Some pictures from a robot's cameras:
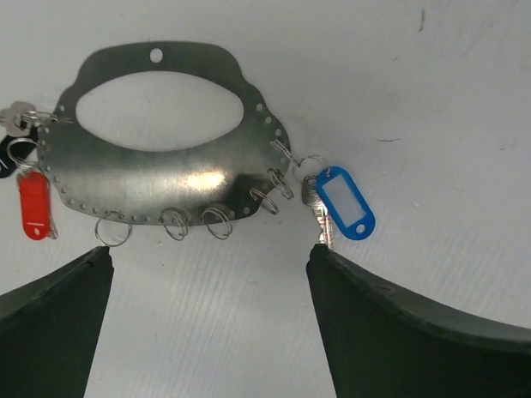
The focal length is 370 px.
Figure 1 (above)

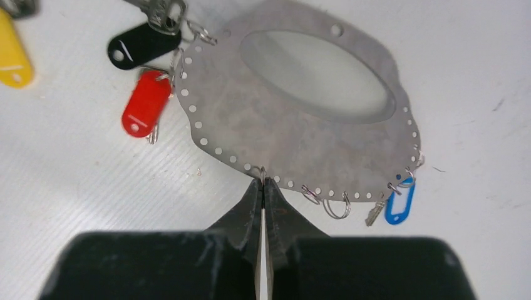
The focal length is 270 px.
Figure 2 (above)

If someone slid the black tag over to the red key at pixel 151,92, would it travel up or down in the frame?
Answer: down
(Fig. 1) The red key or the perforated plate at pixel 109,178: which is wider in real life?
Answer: perforated plate
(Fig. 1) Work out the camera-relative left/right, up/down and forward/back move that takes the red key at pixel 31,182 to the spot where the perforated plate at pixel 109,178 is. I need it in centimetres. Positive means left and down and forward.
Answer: (-5.8, -0.2, -0.8)
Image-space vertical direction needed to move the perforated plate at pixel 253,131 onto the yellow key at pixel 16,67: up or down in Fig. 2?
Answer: up
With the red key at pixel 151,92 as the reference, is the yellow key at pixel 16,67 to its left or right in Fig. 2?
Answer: left
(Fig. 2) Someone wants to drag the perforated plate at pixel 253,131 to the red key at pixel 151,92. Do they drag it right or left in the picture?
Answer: left
